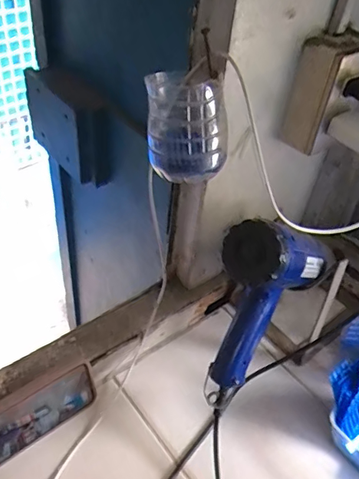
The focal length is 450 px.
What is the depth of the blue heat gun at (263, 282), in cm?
52.1
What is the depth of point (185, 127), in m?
0.40
